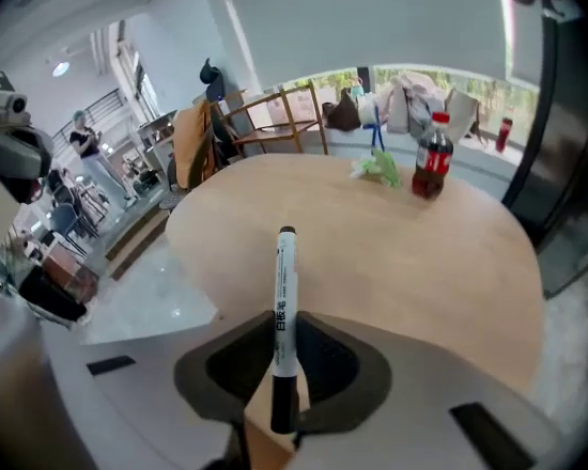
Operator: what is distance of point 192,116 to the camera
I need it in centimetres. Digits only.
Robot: 64.0
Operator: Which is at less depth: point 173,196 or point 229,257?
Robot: point 229,257
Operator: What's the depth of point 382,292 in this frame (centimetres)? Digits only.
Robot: 19.3
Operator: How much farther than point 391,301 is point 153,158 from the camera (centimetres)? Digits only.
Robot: 193.9
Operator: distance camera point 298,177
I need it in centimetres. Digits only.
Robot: 43.1
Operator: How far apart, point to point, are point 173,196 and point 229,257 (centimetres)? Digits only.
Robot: 87.7
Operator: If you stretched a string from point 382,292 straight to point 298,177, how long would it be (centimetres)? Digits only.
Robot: 34.9
